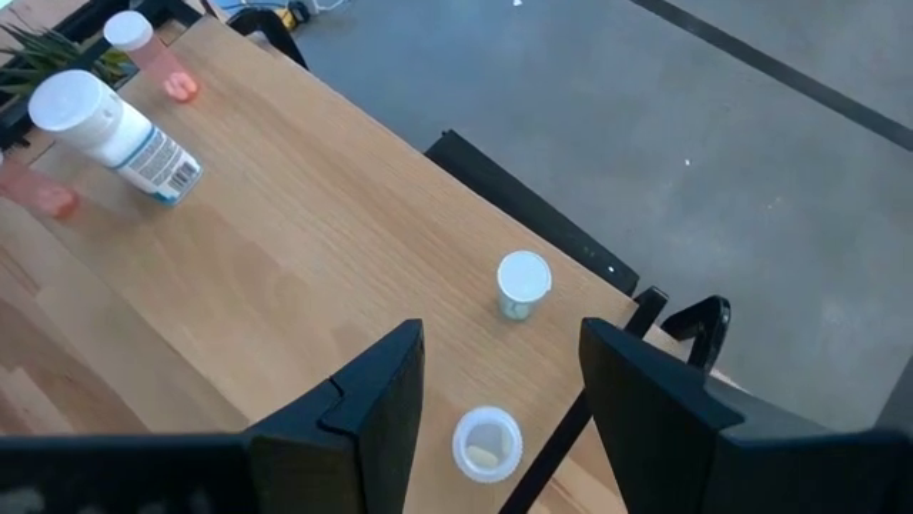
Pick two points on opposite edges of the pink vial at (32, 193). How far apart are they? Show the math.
Physical span ≈ 2.3 cm
Endpoints: (26, 206), (42, 174)
Span in the image = √((42 - 26)² + (206 - 174)²) = 36 px
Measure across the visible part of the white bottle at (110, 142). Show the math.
Physical span ≈ 3.6 cm
Endpoints: (99, 161), (132, 108)
Span in the image = √((132 - 99)² + (161 - 108)²) = 62 px
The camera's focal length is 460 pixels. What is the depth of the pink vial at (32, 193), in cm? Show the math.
Distance = focal length × physical span / span in the image = 460 × 2.3 / 36 = 29.4 cm
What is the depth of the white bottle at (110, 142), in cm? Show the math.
Distance = focal length × physical span / span in the image = 460 × 3.6 / 62 = 26.7 cm
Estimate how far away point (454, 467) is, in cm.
25.8
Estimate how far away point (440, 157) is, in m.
0.90
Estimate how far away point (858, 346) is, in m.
1.24
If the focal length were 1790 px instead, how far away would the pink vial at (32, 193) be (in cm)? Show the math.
Distance = focal length × physical span / span in the image = 1790 × 2.3 / 36 = 114.4 cm
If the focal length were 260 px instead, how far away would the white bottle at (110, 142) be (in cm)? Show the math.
Distance = focal length × physical span / span in the image = 260 × 3.6 / 62 = 15.1 cm
